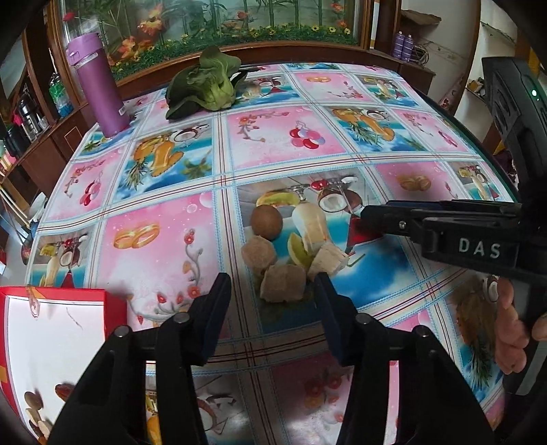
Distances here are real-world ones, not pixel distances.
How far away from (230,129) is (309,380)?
0.271 meters

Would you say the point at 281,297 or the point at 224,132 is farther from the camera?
the point at 224,132

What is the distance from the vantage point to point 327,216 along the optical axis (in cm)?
16.8

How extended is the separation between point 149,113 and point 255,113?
0.218 m

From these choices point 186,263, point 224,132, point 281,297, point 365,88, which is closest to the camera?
point 281,297

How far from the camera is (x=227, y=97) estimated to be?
0.259 metres

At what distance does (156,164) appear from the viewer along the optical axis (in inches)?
8.48

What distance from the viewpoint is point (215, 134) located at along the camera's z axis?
241 mm

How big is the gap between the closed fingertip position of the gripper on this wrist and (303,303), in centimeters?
2.7

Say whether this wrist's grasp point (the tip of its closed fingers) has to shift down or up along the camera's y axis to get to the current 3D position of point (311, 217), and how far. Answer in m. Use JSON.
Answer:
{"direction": "up", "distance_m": 0.041}

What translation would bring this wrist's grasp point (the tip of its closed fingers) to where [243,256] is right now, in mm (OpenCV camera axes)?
(-19, -14, 10)

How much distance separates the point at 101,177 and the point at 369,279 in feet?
1.090

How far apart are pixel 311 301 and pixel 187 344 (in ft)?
0.288

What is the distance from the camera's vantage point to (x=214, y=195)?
18.3 centimetres

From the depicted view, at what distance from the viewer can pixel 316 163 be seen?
203 millimetres

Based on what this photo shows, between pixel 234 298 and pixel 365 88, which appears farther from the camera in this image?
pixel 365 88

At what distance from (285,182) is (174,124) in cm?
21.0

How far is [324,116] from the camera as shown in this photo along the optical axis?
259 mm

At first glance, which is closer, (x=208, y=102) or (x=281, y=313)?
(x=281, y=313)

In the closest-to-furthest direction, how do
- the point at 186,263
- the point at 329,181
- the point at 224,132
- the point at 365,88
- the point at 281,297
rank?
the point at 281,297
the point at 186,263
the point at 329,181
the point at 224,132
the point at 365,88

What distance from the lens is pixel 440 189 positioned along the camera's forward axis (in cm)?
18.5

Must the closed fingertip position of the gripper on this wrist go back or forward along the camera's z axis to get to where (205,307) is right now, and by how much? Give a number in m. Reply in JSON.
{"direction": "back", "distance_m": 0.045}

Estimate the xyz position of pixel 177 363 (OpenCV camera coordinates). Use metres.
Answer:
(-0.030, 0.044, 0.052)

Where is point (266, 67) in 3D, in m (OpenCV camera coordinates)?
(-0.010, -0.348, 0.368)

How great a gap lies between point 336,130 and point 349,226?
14.3 centimetres

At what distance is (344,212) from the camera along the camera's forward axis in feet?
0.557

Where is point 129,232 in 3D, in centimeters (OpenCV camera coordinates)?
(-13.3, 0.6, 16.5)
